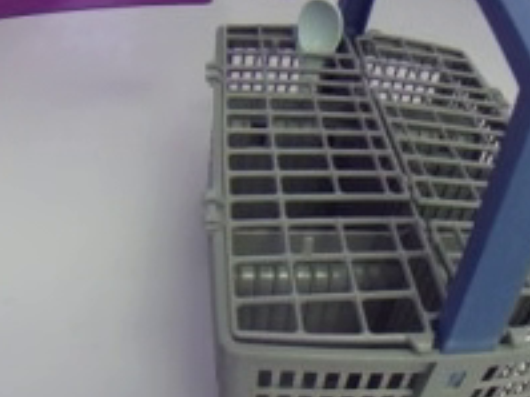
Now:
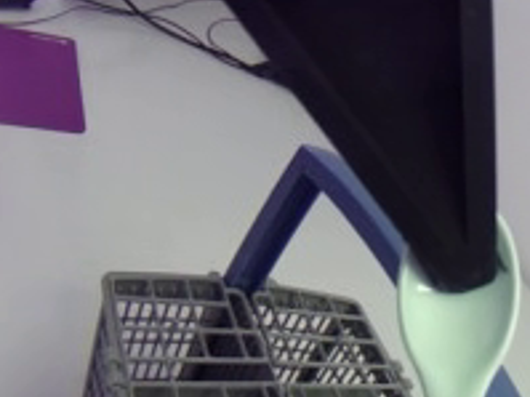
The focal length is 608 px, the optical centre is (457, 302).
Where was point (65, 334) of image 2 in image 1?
[191, 140]
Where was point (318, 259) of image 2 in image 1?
hidden
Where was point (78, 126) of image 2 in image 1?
out of view
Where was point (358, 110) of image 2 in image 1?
moved
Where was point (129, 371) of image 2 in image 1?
[219, 91]
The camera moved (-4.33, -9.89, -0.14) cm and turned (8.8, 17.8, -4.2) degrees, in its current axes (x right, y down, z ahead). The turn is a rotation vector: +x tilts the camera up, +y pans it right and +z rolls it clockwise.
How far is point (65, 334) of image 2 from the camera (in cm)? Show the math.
Same point in image 1: (191, 140)
Lens distortion: too large to triangulate
Depth ≈ 33.6 cm
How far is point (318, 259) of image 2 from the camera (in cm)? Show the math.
Same point in image 1: hidden, so can't triangulate
Depth ≈ 58.0 cm
